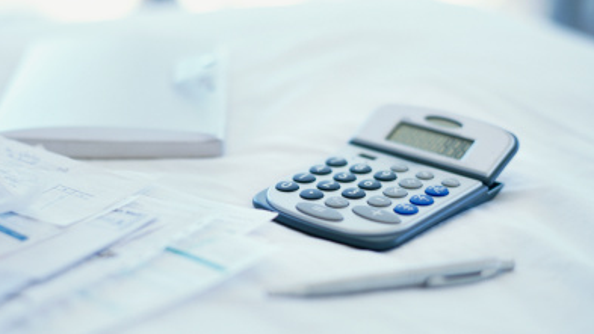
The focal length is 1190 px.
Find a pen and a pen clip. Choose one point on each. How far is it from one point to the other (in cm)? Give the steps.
Pen: pixel (401, 278), depth ~ 61.3 cm
Pen clip: pixel (464, 275), depth ~ 62.6 cm
Gap across the image ~ 3.5 cm
Depth gap = 62.6 - 61.3 = 1.3 cm
Total distance = sqrt(gap across the image**2 + depth gap**2) = sqrt(3.5**2 + 1.3**2) = 3.7 cm
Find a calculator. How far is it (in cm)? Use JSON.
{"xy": [395, 177], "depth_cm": 72.1}
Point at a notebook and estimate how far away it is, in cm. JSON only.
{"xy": [118, 97], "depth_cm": 83.0}
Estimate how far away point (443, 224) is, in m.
0.690
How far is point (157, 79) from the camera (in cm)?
87.1
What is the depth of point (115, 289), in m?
0.597
